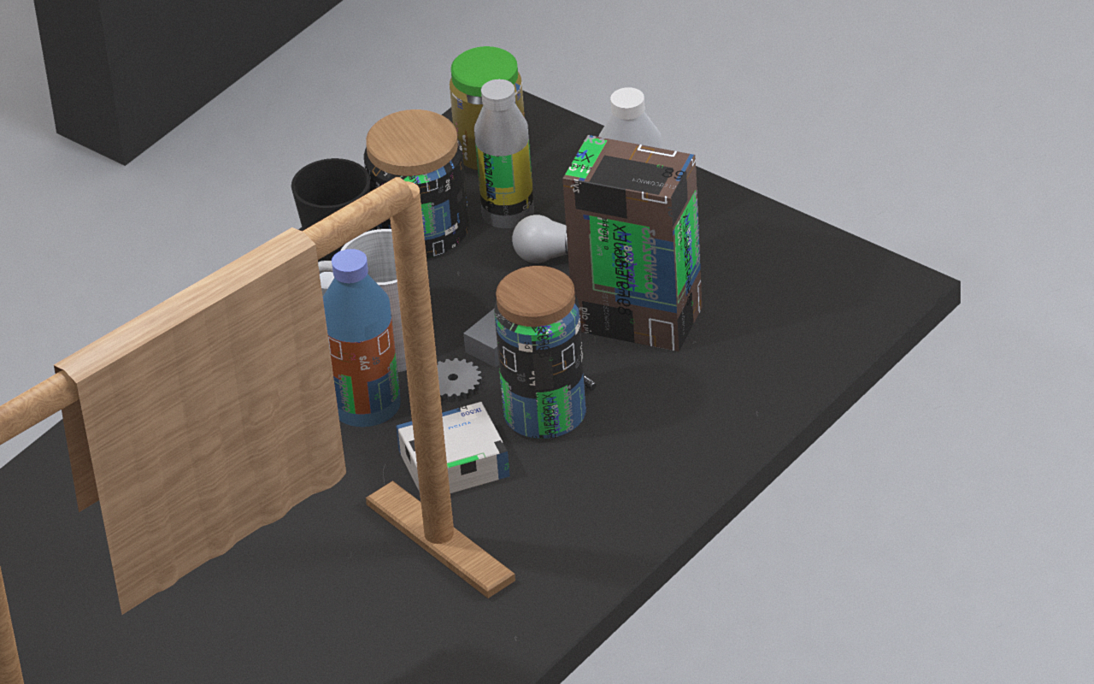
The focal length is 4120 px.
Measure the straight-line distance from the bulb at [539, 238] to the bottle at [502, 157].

Around 0.08 metres

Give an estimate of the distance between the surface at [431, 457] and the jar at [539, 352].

Around 0.16 metres

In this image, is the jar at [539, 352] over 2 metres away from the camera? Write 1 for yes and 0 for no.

1

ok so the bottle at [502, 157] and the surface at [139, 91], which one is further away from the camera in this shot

The surface at [139, 91]

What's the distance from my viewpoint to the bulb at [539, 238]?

Around 3.72 metres

